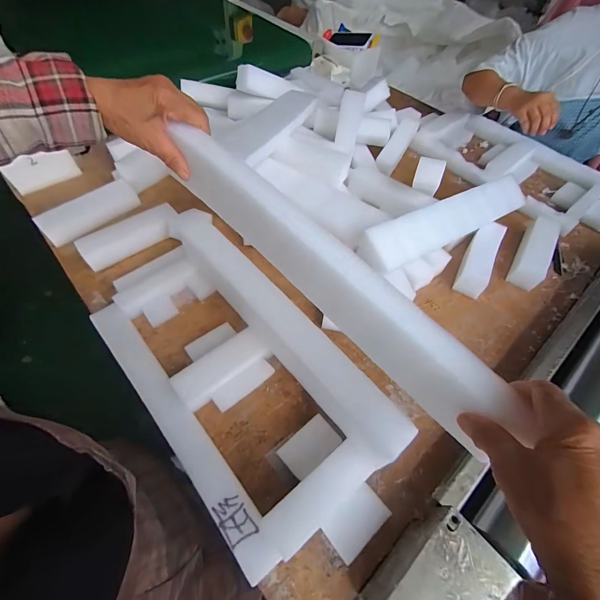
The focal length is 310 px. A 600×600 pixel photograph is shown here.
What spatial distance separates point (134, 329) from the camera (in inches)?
21.73

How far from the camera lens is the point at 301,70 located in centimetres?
107.2

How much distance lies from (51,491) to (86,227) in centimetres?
65.0

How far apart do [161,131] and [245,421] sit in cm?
40.8

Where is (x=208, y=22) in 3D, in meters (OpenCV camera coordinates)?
(-0.466, -1.410, 1.573)

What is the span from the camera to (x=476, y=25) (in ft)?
6.06

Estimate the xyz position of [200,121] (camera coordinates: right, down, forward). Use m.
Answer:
(-0.109, -0.196, 0.340)

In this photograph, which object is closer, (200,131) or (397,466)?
(200,131)

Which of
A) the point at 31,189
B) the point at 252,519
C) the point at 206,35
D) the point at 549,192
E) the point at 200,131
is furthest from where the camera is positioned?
the point at 206,35

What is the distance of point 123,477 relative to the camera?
0.23m

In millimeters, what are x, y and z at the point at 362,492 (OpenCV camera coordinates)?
(83, 254, 409)

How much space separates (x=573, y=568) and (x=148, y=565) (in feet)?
1.23

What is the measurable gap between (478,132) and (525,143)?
13.5 centimetres

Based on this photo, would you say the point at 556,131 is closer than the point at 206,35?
Yes

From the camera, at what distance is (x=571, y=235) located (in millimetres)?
747

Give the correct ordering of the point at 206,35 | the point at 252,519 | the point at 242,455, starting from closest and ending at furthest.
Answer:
the point at 252,519 → the point at 242,455 → the point at 206,35

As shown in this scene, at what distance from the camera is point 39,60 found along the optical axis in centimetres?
27.8

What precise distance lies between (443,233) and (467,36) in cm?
209.6

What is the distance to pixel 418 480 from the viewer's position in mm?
455

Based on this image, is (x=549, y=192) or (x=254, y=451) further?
(x=549, y=192)

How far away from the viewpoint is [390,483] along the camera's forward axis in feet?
1.49

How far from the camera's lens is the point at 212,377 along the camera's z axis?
477mm

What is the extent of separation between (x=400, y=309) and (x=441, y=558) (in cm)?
29.6
